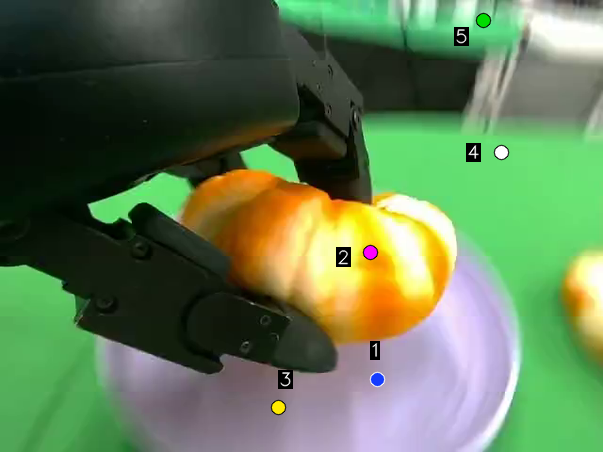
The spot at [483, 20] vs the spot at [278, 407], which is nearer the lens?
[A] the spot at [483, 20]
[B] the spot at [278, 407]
[B]
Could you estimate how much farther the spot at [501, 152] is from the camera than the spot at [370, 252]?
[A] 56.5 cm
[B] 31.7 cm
[B]
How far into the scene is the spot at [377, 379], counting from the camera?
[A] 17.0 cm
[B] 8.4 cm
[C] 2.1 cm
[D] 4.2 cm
[A]
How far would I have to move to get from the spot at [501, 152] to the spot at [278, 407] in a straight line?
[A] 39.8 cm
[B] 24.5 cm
[A]
